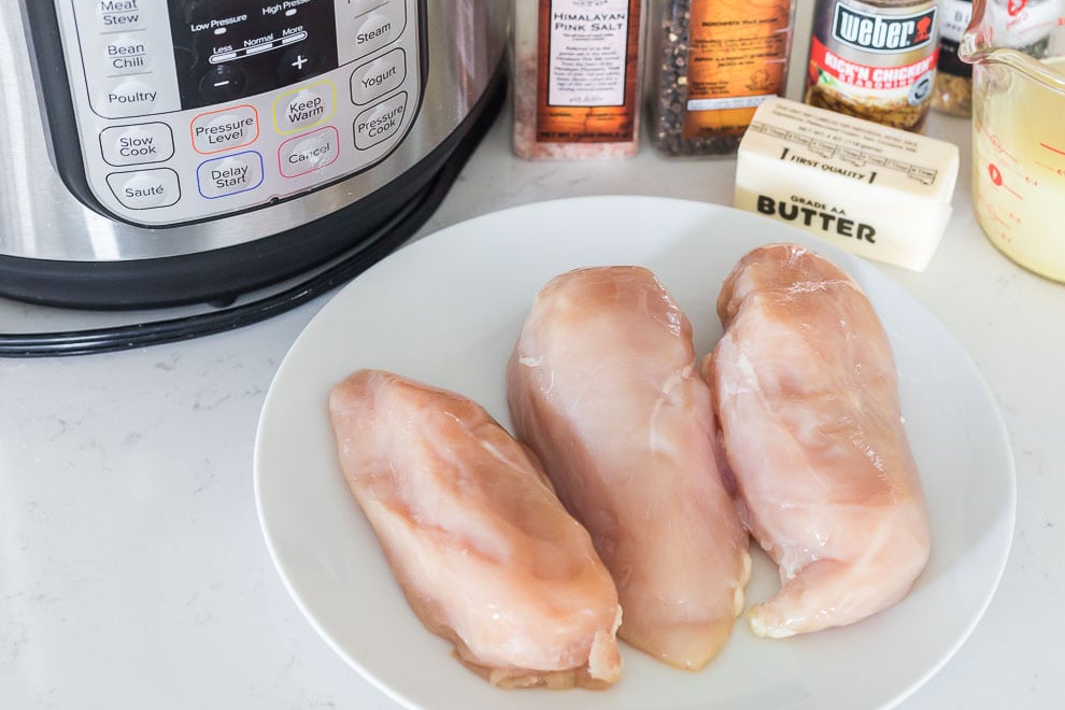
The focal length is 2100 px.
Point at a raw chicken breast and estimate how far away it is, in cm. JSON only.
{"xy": [635, 453], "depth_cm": 91.1}
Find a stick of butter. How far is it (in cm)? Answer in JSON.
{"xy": [848, 180], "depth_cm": 102.4}
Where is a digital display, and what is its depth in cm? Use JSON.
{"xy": [252, 10], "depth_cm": 87.9}
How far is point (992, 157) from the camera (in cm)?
104.0
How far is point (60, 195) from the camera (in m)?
0.91
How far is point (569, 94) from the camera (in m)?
1.07
